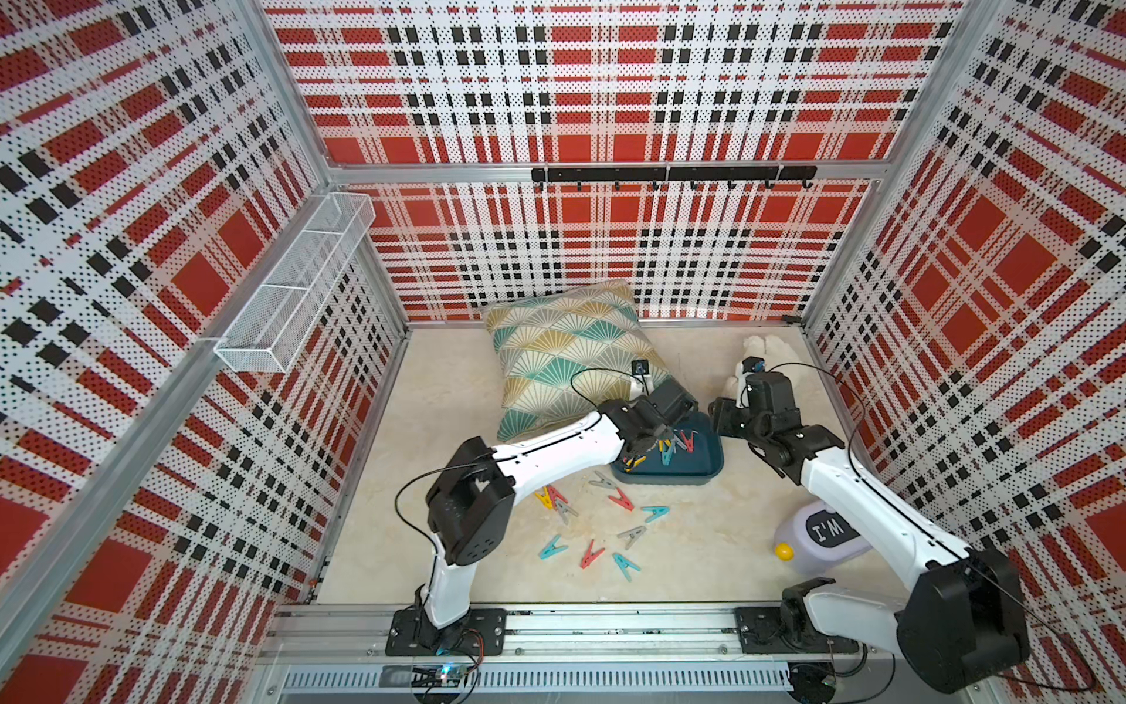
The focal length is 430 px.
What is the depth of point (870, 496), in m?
0.501
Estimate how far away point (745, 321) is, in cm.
128.1
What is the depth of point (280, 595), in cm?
79.0
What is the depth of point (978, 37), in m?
0.726
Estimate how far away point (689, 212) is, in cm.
102.9
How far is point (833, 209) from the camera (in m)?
1.010
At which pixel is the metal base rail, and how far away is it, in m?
(557, 655), 0.728 m
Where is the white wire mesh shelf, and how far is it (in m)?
(272, 329), 0.706 m
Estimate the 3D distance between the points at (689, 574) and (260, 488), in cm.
79.2
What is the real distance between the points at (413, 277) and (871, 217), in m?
1.144
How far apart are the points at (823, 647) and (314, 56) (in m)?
1.363
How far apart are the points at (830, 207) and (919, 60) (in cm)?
29.2
